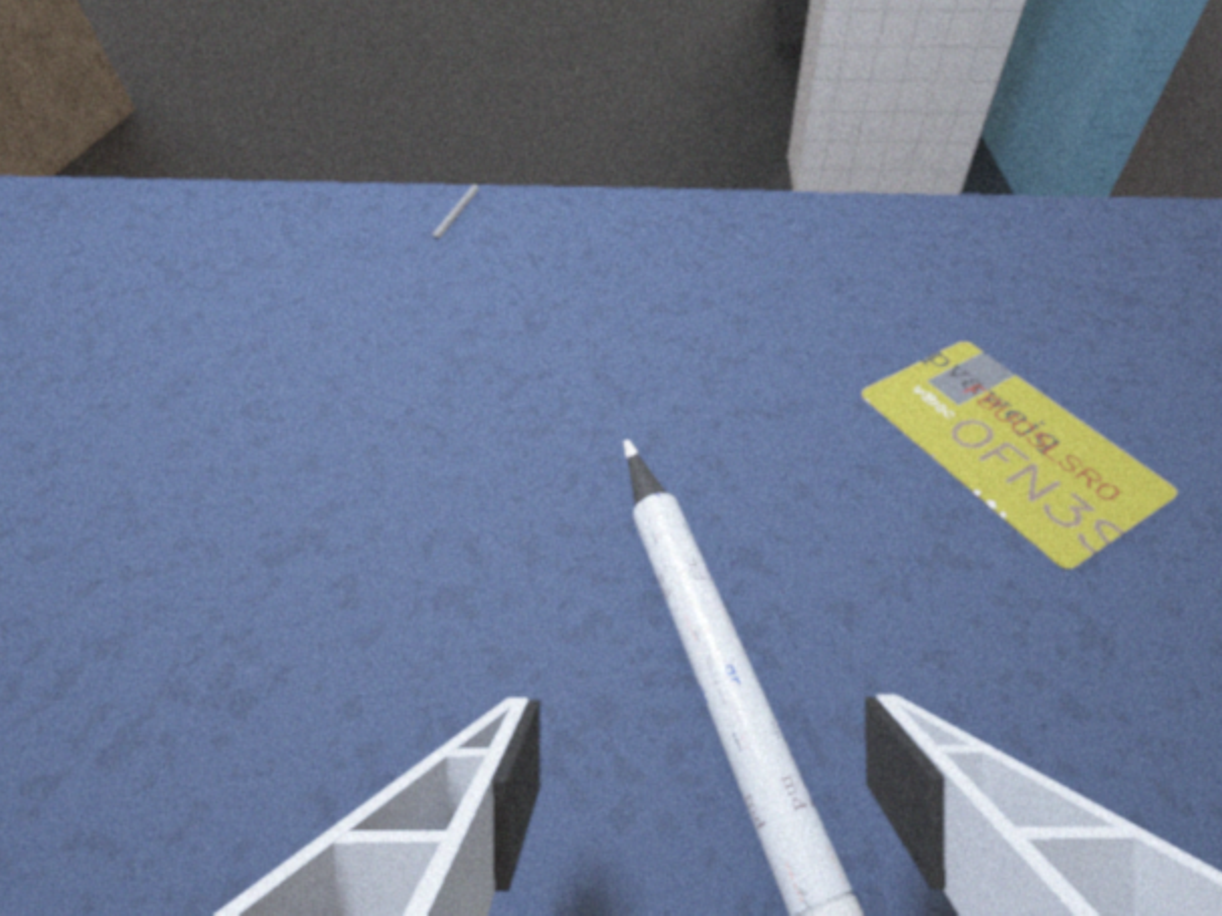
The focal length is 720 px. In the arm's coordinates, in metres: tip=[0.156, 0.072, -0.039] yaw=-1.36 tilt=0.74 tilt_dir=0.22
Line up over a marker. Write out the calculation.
Marker: at (739, 709)
Where the gripper would land if lowered straight down: (694, 796)
Gap right in the picture ~ 0.010 m
Gap up in the picture ~ 0.015 m
Picture right, in the arm's axes = (cos(yaw), sin(yaw)) = (cos(-1.36), sin(-1.36)) = (0.209, -0.978)
Picture up, in the arm's axes = (-sin(yaw), cos(yaw)) = (0.978, 0.209)
Move = gap right * picture right + gap up * picture up = 0.010 * (0.209, -0.978) + 0.015 * (0.978, 0.209) = (0.017, -0.007) m
Target = tip + move = (0.156, 0.072) + (0.017, -0.007) = (0.173, 0.065) m
Length of the move = sqrt(0.017**2 + (-0.007)**2) = 0.018 m
Lined up already (within 0.02 m)? 0.018 < 0.02, so yes
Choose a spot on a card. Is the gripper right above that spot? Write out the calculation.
Card: at (1019, 451)
Where the gripper would land if lowered straight down: (694, 796)
Gap right in the picture ~ 0.111 m
Gap up in the picture ~ 0.104 m
Picture right, in the arm's axes = (cos(yaw), sin(yaw)) = (cos(-1.36), sin(-1.36)) = (0.209, -0.978)
Picture up, in the arm's axes = (-sin(yaw), cos(yaw)) = (0.978, 0.209)
Move = gap right * picture right + gap up * picture up = 0.111 * (0.209, -0.978) + 0.104 * (0.978, 0.209) = (0.125, -0.087) m
Target = tip + move = (0.156, 0.072) + (0.125, -0.087) = (0.281, -0.015) m
Length of the move = sqrt(0.125**2 + (-0.087)**2) = 0.152 m
Lined up (within 0.02 m)? 0.152 >= 0.02, so no
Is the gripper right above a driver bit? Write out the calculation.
Driver bit: at (455, 212)
Where the gripper would land if lowered straight down: (694, 796)
Gap right in the picture ~ -0.100 m
Gap up in the picture ~ 0.254 m
Picture right, in the arm's axes = (cos(yaw), sin(yaw)) = (cos(-1.36), sin(-1.36)) = (0.209, -0.978)
Picture up, in the arm's axes = (-sin(yaw), cos(yaw)) = (0.978, 0.209)
Move = gap right * picture right + gap up * picture up = -0.100 * (0.209, -0.978) + 0.254 * (0.978, 0.209) = (0.228, 0.151) m
Target = tip + move = (0.156, 0.072) + (0.228, 0.151) = (0.384, 0.223) m
Length of the move = sqrt(0.228**2 + 0.151**2) = 0.273 m
Lined up (within 0.02 m)? 0.273 >= 0.02, so no
